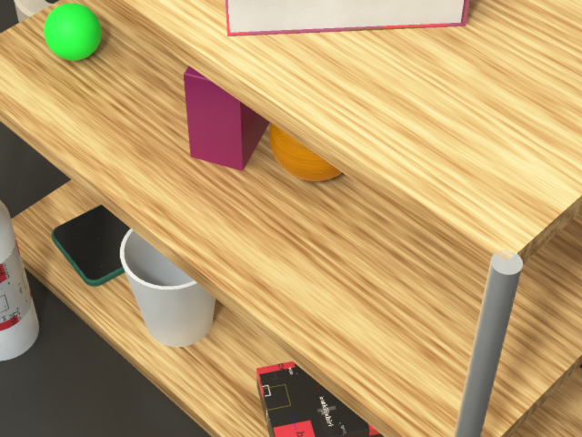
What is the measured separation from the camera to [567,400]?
0.915m

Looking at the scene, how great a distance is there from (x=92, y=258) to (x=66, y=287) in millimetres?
33

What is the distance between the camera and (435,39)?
60.4 cm

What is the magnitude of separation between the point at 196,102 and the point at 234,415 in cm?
26.6

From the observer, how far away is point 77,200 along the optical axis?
1.053 metres

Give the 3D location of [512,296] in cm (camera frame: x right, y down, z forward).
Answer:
(9.9, 3.5, 51.4)

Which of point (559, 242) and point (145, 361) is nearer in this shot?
point (559, 242)

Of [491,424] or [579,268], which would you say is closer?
[491,424]

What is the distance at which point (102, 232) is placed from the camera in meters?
1.017

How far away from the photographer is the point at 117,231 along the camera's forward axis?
1018mm

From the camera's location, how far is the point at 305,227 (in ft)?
2.544

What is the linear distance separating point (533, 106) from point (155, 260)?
449 millimetres

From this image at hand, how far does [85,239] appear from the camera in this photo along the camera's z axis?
101.1 centimetres

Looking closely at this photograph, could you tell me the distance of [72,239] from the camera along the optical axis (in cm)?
101.1

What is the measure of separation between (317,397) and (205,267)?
0.600 feet

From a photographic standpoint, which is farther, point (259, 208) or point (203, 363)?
point (203, 363)

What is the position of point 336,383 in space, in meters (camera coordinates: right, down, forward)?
(0.027, 0.099, 0.695)

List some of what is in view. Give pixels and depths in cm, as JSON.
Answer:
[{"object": "ball", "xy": [72, 31], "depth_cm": 85.4}]
